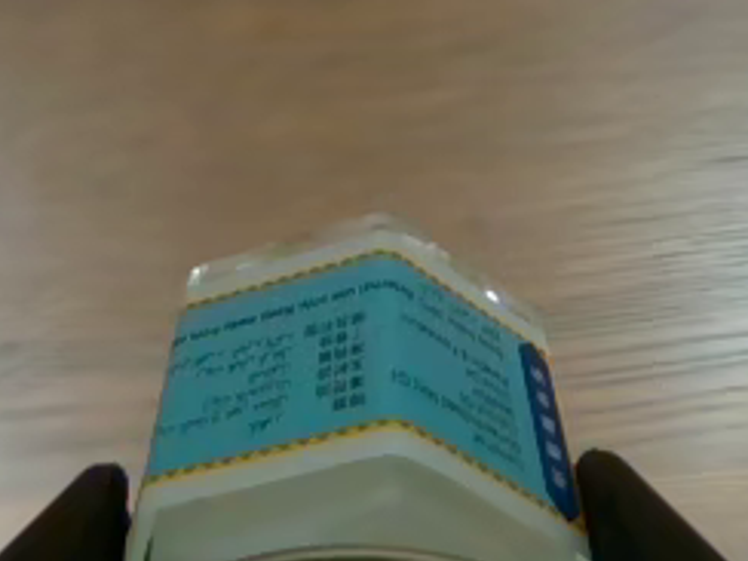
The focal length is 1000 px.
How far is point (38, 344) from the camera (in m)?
0.22
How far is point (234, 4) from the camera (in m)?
0.18
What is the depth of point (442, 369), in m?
0.09
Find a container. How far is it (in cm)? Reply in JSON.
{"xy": [354, 541], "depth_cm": 7.0}
